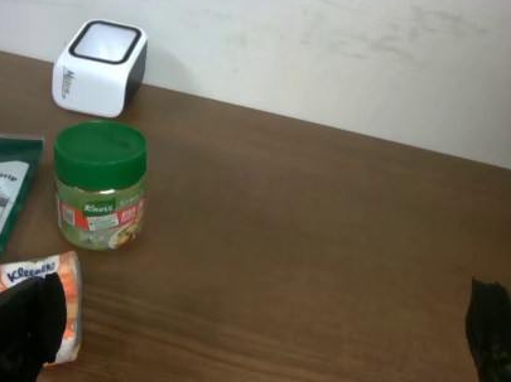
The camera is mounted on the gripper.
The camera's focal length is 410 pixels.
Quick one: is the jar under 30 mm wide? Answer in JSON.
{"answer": false}
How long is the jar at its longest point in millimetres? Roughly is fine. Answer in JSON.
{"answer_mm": 100}
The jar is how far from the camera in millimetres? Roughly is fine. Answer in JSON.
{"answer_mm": 302}
